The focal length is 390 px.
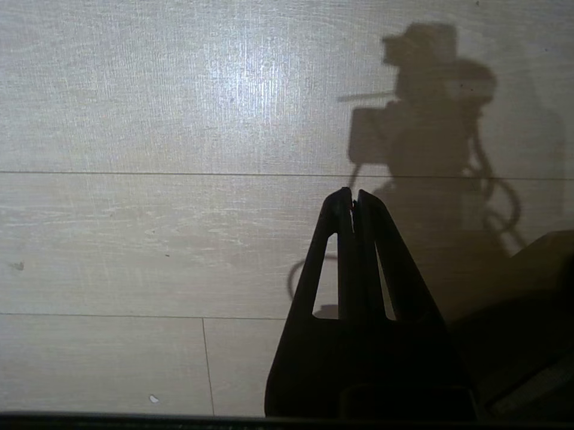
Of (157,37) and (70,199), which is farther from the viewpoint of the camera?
(70,199)

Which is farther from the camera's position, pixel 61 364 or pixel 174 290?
pixel 61 364

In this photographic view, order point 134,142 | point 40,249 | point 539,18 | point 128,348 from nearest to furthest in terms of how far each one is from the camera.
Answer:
point 539,18 < point 134,142 < point 40,249 < point 128,348

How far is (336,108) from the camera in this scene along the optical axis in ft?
1.367

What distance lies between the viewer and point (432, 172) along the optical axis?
0.431 meters

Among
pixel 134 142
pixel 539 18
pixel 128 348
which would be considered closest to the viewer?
pixel 539 18

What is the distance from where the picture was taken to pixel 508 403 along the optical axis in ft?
0.964

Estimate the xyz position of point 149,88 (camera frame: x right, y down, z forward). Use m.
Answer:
(-0.145, -0.135, 0.428)

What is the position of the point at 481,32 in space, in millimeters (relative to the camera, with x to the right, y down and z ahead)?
(197, -185, 377)

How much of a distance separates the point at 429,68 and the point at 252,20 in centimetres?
18.8

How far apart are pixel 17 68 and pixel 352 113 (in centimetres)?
35.9

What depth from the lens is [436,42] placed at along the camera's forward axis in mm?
384

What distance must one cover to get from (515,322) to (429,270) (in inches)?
5.66

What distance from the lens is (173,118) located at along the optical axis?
437mm

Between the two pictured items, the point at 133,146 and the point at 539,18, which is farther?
the point at 133,146

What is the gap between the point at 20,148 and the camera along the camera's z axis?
46.6 cm

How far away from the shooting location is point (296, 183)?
1.474ft

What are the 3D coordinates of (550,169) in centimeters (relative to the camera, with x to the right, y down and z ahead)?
(30.0, -5.2, 41.7)

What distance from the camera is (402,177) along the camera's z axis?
0.436 m

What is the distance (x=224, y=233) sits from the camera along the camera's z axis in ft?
1.572

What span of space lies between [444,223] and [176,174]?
0.319m

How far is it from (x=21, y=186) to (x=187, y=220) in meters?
0.198

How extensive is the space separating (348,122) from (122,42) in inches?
9.78
